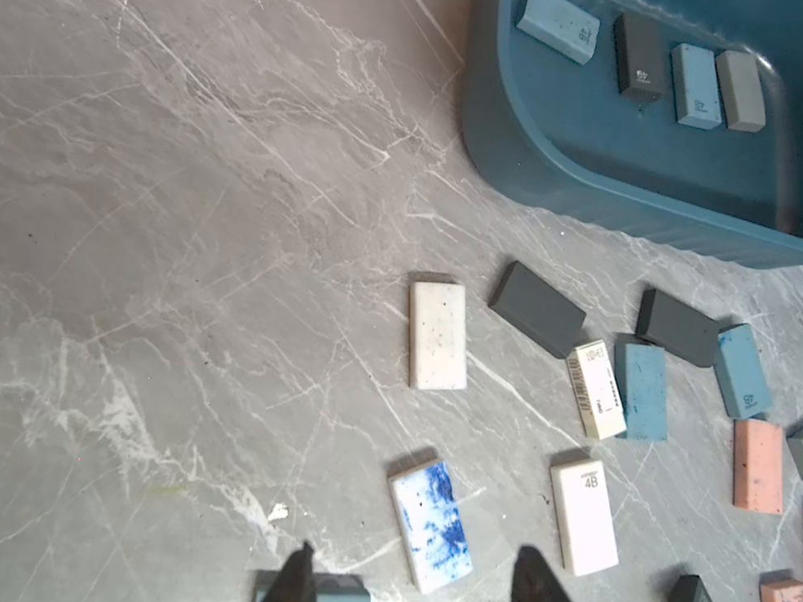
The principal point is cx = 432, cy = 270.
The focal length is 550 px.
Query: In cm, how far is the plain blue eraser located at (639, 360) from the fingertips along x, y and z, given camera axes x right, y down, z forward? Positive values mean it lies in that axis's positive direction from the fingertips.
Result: (11.1, -0.7, 18.0)
